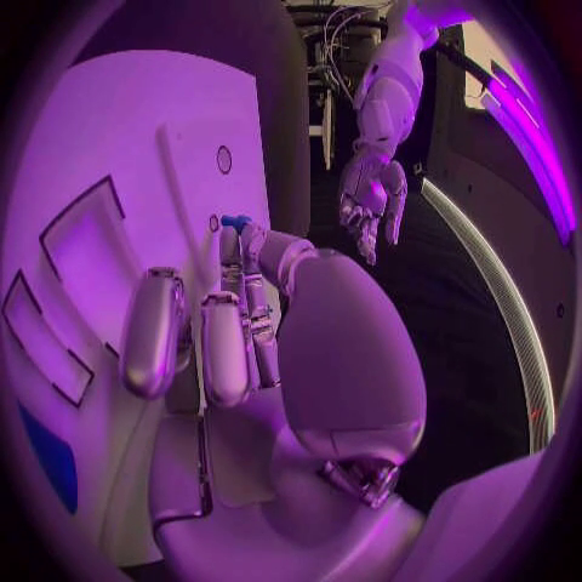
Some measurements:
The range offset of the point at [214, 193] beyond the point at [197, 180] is 2.1 centimetres.
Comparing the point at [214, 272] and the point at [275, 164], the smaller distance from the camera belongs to the point at [214, 272].
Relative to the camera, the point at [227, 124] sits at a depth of 12.0 centimetres.
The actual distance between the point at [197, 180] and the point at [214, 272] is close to 6.6 centimetres.
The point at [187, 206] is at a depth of 10.0 centimetres.
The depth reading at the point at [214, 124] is 10.5 centimetres.
